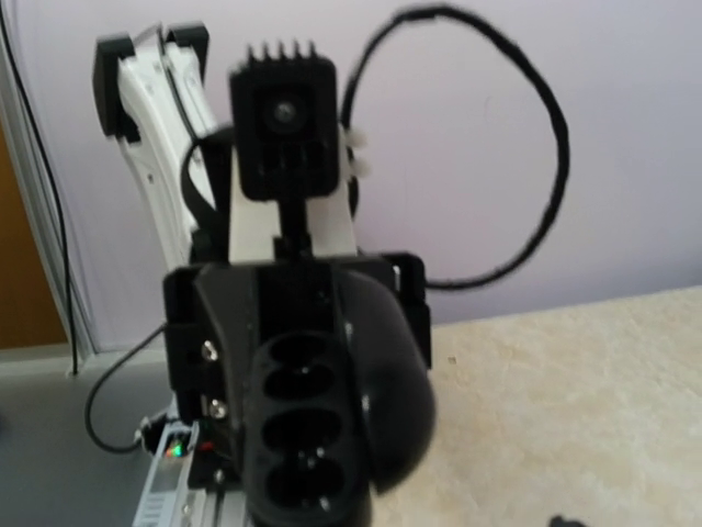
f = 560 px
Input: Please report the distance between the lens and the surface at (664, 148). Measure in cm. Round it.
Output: 75
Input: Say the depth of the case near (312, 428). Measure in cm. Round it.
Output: 11
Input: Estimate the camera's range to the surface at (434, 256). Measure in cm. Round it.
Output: 79
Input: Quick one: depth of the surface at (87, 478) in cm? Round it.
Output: 55
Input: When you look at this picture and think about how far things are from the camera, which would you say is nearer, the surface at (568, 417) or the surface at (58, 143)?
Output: surface at (568, 417)
